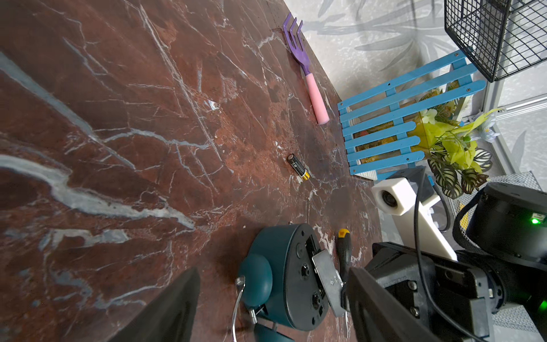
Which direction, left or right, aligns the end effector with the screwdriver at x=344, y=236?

Right

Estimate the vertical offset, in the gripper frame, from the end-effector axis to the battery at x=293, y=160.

Down: 0.031 metres

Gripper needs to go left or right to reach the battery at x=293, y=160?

Right

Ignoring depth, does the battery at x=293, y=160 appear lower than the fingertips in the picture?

No

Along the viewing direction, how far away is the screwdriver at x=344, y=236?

Approx. 0.364 metres

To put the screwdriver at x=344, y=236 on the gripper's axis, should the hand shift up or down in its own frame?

Down

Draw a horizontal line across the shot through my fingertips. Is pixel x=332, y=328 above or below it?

Below

